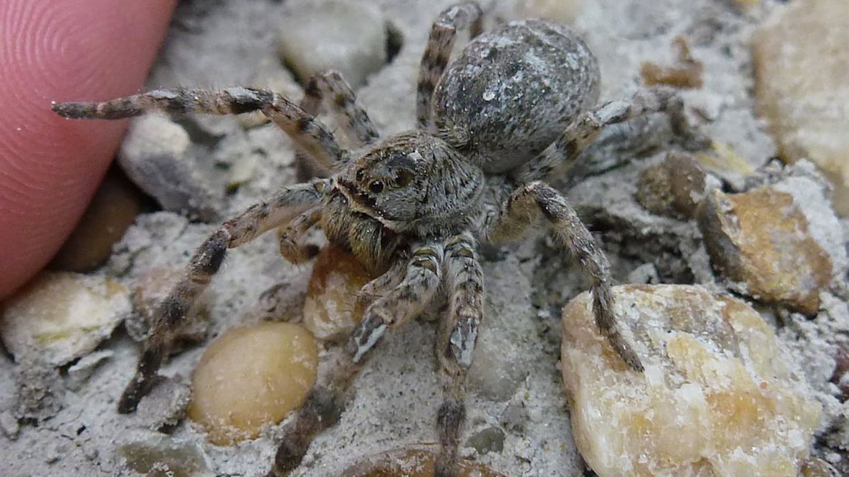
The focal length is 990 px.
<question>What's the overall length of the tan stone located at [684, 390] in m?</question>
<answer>0.012 metres.</answer>
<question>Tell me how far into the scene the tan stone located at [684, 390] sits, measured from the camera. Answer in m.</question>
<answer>0.047 metres.</answer>
